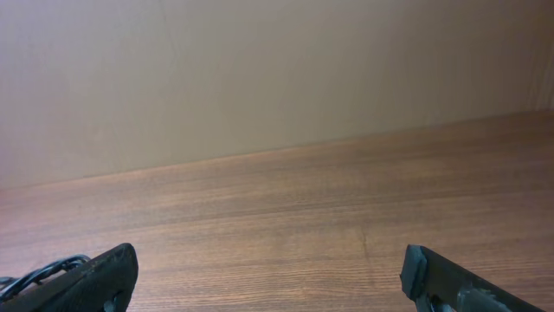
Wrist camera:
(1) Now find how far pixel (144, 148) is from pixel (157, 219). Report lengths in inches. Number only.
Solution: 9.6
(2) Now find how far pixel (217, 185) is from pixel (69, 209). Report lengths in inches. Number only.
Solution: 12.1
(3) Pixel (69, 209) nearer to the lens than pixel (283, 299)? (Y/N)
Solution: N
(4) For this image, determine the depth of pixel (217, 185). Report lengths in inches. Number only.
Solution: 20.9
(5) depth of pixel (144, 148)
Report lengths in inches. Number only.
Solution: 25.6
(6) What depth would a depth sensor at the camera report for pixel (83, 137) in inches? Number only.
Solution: 25.3
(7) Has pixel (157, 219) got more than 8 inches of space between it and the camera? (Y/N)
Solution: Y
